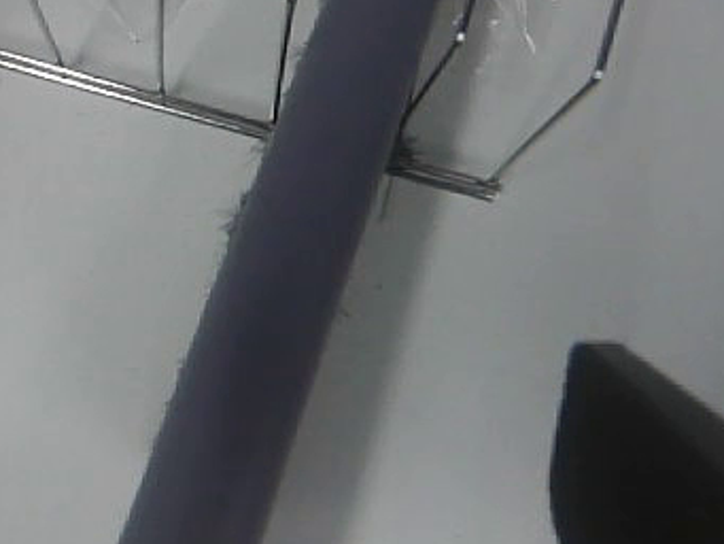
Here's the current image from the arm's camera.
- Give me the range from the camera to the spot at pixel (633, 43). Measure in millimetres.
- approx. 372 millimetres
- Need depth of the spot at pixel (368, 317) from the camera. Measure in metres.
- approx. 0.352 metres
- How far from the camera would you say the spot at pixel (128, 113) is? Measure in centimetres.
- approx. 35.1 centimetres
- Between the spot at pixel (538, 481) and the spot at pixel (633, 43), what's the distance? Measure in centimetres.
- approx. 15.0 centimetres
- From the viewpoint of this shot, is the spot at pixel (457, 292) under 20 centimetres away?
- nope
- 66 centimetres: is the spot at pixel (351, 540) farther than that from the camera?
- nope
